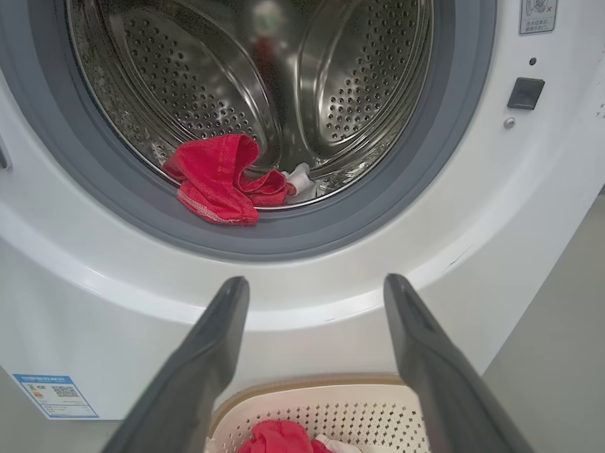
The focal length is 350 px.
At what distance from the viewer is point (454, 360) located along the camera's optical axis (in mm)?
69

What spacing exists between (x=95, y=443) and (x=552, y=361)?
0.721 m

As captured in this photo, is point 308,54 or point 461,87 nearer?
point 461,87

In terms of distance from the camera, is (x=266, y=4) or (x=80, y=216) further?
(x=266, y=4)

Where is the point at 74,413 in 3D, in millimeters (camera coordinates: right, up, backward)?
(-300, -246, -452)

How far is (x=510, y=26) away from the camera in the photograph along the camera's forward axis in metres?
0.217

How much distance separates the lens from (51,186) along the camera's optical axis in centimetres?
27.4

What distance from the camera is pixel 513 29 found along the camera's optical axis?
217 mm

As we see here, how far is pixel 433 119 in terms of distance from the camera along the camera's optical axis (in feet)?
0.833

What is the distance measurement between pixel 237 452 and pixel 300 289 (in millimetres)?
194

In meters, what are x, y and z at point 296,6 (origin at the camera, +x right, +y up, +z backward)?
(-0.008, 0.284, -0.443)

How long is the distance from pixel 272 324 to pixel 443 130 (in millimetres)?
243

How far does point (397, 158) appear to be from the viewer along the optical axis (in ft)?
0.967

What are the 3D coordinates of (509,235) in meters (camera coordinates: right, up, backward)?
(0.182, -0.008, -0.296)

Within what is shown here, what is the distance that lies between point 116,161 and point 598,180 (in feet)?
1.304

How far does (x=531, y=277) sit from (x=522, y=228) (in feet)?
0.229

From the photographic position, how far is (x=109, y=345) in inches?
14.39

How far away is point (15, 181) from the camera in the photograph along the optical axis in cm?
26.9

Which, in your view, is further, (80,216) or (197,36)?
(197,36)

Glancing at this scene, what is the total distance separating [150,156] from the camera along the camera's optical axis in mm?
347

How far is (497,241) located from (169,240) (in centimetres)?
29.1

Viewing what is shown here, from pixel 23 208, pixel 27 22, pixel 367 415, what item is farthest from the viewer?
pixel 367 415

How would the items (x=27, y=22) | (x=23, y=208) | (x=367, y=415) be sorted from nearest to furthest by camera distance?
1. (x=27, y=22)
2. (x=23, y=208)
3. (x=367, y=415)
